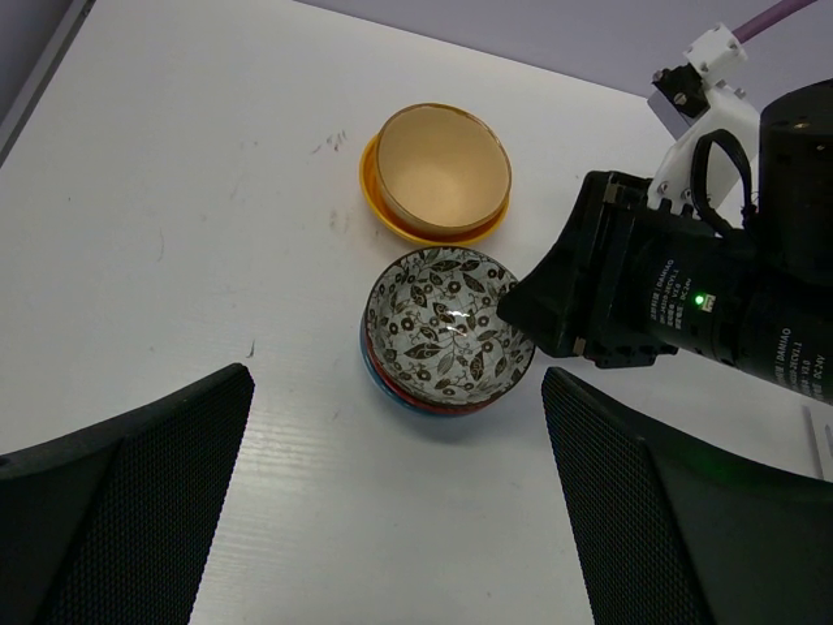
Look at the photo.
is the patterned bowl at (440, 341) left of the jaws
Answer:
no
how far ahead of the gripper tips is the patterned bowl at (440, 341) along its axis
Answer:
The fingertips would draw even with the patterned bowl at (440, 341) after a forward move of 0.149 metres.
